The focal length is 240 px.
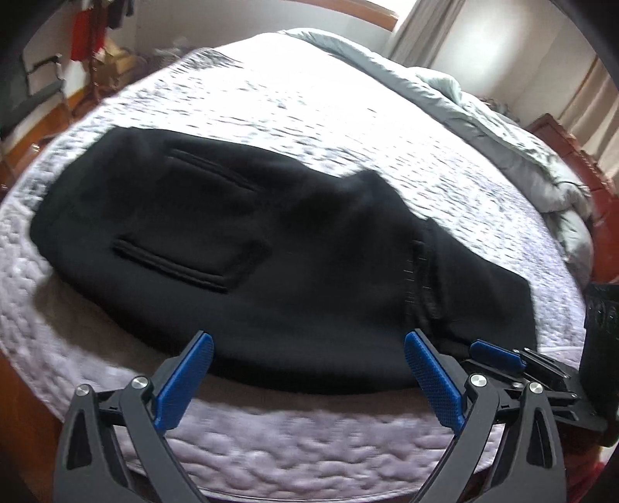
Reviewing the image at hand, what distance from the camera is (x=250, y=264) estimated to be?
15.9cm

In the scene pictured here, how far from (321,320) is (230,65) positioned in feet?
2.12

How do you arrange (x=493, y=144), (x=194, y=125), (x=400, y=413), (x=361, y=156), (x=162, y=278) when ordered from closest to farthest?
(x=162, y=278), (x=400, y=413), (x=194, y=125), (x=361, y=156), (x=493, y=144)

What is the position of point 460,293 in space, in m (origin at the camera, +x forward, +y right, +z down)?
(0.198, 0.149, 0.029)

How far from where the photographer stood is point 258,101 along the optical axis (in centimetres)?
32.9

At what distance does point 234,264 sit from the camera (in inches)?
6.04

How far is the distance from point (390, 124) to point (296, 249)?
0.47 meters

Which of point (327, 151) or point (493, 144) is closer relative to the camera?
point (327, 151)

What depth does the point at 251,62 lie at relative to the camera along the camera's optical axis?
19.33 inches

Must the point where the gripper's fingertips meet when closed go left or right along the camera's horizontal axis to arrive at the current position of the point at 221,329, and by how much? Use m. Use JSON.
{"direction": "left", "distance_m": 0.051}

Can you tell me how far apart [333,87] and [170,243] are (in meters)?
0.61

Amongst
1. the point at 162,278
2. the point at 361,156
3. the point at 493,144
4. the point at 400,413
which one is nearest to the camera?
the point at 162,278

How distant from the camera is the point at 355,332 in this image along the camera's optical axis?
164 mm

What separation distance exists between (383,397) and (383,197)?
0.607ft

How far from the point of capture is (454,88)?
759mm

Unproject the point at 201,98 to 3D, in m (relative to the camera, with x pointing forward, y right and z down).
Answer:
(0.295, -0.177, -0.272)

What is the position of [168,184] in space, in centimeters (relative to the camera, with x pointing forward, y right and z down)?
(14.8, -10.4, -5.8)

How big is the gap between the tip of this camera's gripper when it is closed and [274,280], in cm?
4.4

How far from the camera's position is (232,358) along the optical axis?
12.6cm

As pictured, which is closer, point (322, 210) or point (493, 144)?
point (322, 210)

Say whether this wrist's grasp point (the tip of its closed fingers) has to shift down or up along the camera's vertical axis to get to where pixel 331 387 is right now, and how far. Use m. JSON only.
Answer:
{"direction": "down", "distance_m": 0.047}

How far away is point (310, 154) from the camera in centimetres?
27.4

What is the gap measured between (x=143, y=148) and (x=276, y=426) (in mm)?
229

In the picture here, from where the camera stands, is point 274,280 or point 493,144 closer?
point 274,280

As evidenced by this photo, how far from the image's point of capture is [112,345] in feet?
0.36

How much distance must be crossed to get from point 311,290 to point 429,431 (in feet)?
0.53

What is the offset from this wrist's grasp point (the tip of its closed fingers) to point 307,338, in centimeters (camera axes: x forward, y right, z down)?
(1.9, 0.0, 1.4)
